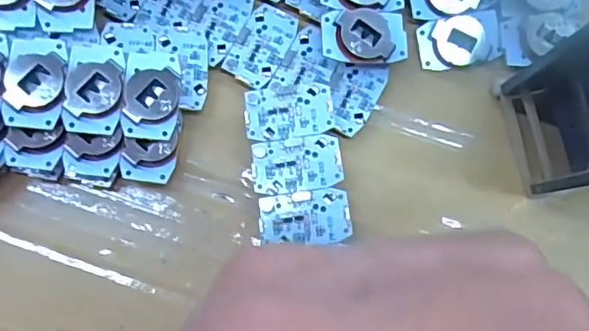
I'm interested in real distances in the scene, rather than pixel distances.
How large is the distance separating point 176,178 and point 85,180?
30mm

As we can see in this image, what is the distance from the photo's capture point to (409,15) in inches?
7.70

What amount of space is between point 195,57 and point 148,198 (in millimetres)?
51

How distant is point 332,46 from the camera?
183 millimetres

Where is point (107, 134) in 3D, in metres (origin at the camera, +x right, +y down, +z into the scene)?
(-0.061, -0.010, 0.179)

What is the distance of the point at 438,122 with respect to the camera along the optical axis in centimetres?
19.5

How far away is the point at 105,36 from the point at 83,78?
0.064ft

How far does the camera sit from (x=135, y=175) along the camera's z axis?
18.1 centimetres

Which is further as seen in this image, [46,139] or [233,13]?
[233,13]

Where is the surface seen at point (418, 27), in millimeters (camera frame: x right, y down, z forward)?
(44, -49, 196)

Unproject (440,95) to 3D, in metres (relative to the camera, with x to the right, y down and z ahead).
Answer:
(0.053, -0.025, 0.197)

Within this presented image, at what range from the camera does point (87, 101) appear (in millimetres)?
175

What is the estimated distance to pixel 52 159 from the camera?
0.178 m

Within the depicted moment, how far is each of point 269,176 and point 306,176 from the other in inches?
0.48

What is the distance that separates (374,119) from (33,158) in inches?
4.50

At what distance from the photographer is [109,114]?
178 mm

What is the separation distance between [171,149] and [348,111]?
6.1 centimetres

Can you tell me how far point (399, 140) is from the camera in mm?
193

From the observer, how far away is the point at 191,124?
193mm
